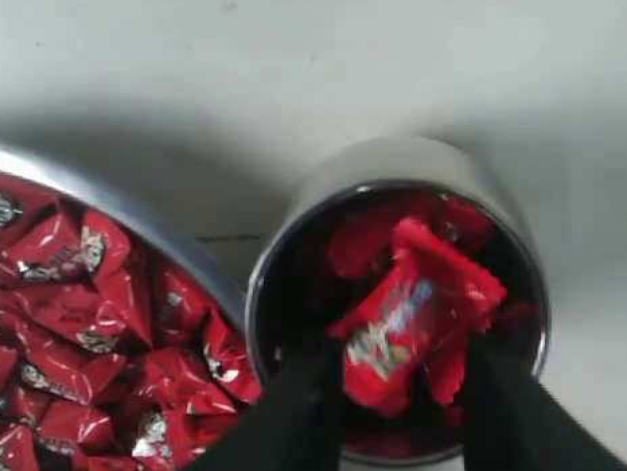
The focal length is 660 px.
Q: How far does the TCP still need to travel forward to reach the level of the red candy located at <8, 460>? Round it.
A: 7 cm
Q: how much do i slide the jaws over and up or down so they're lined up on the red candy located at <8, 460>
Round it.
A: 13 cm left and 8 cm down
